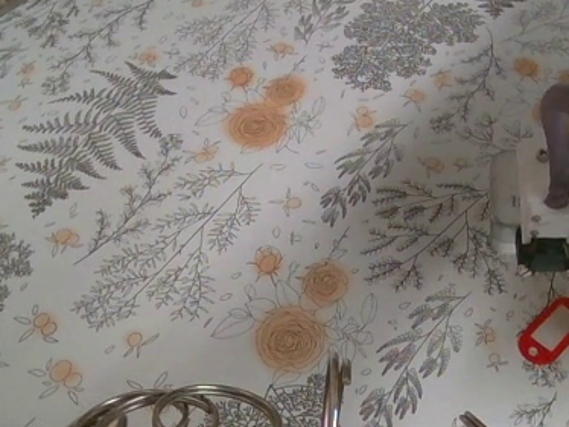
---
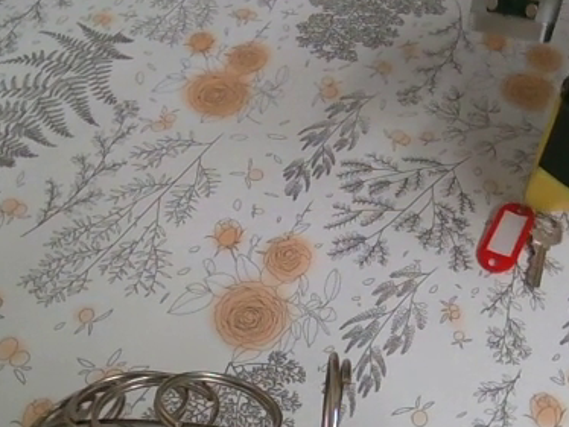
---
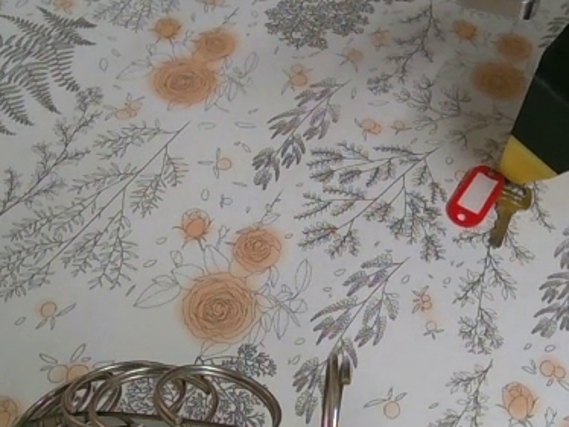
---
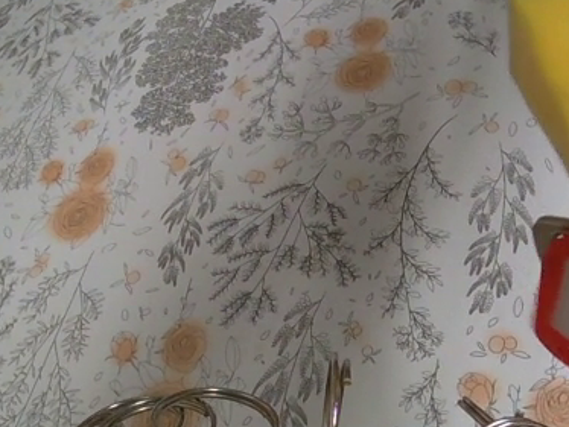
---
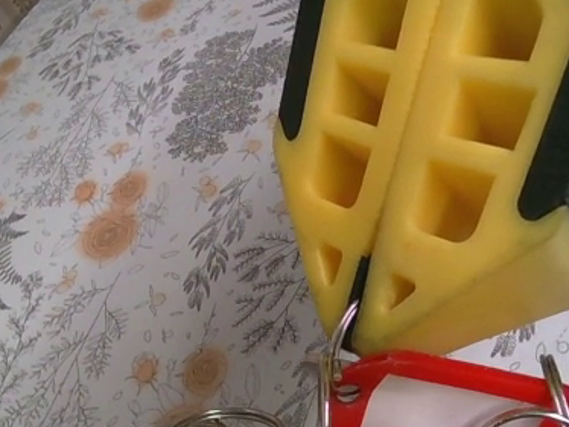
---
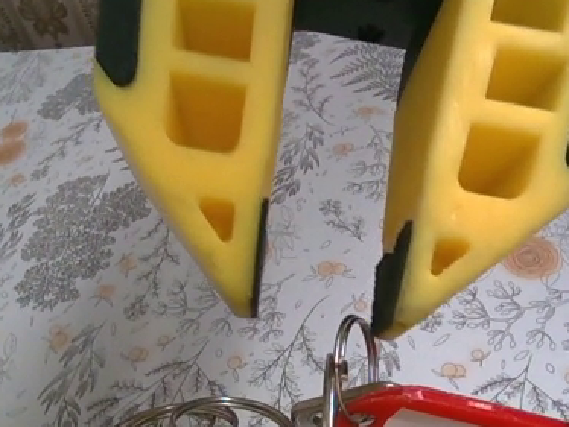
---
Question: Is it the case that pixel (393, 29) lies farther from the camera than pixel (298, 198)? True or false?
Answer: false

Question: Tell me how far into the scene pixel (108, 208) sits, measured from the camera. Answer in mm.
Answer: 510 mm

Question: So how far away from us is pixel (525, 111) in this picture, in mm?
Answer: 84 mm

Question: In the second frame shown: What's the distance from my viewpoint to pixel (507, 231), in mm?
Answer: 345 mm

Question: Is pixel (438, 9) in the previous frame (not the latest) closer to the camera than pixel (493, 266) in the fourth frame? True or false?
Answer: true

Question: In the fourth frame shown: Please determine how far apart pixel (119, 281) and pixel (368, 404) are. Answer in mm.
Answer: 179 mm

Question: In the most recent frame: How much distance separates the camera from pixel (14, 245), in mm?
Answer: 494 mm

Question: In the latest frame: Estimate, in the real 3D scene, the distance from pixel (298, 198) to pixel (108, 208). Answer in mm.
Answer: 163 mm

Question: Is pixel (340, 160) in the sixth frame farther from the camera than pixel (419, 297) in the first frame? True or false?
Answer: true

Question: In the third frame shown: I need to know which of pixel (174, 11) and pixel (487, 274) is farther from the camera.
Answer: pixel (174, 11)

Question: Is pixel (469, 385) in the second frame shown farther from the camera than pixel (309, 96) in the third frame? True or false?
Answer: false

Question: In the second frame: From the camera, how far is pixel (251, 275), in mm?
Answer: 336 mm

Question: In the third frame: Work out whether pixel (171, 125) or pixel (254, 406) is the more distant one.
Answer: pixel (171, 125)

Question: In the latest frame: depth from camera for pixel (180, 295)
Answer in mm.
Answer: 421 mm

